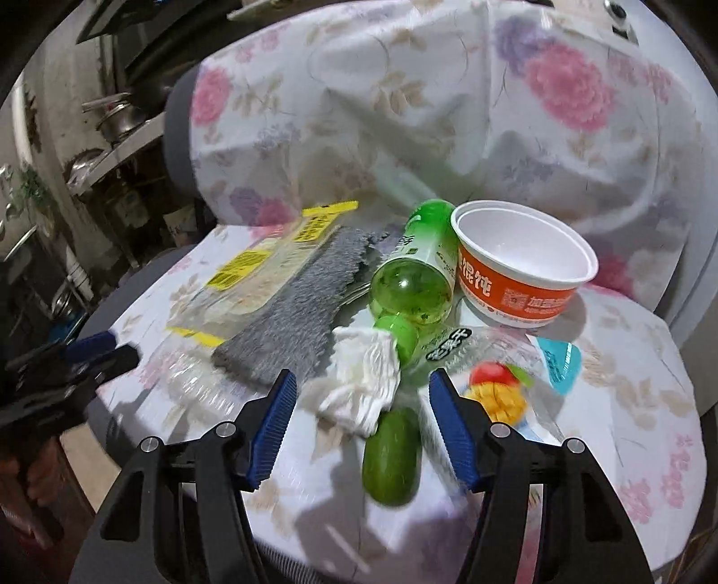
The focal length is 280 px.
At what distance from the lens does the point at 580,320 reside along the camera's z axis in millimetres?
222

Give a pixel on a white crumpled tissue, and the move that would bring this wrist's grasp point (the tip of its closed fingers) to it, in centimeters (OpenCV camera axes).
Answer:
(364, 382), offset (0.0, 0.6, 2.0)

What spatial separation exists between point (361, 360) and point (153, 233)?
1.550m

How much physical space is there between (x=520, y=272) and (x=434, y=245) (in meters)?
0.074

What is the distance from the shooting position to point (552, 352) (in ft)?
0.474

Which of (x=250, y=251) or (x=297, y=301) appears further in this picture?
(x=250, y=251)

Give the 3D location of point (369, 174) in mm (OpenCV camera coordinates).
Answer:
(10, -155, 300)

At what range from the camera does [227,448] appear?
6.5cm

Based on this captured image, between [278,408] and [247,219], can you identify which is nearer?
[278,408]

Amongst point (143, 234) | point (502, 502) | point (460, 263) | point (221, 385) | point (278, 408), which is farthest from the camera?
point (143, 234)

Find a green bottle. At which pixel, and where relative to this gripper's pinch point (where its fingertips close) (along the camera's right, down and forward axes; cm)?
(415, 274), offset (3.8, -5.9, 6.8)

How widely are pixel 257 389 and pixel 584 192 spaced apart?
0.375 meters

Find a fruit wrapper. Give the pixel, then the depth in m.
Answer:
(498,387), 0.138 m

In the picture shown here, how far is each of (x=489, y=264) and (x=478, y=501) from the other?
0.540 ft

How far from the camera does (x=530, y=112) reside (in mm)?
191

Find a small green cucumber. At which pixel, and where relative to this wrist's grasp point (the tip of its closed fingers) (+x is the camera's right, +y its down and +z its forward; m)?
[393, 458], offset (0.016, 0.046, 0.004)

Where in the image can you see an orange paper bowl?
[523,270]

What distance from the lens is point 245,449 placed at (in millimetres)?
67

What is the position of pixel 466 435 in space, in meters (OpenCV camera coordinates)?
(0.032, 0.039, 0.073)

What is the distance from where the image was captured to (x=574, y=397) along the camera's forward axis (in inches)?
6.48

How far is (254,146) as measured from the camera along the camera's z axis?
309 mm

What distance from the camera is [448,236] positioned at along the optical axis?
0.783 ft
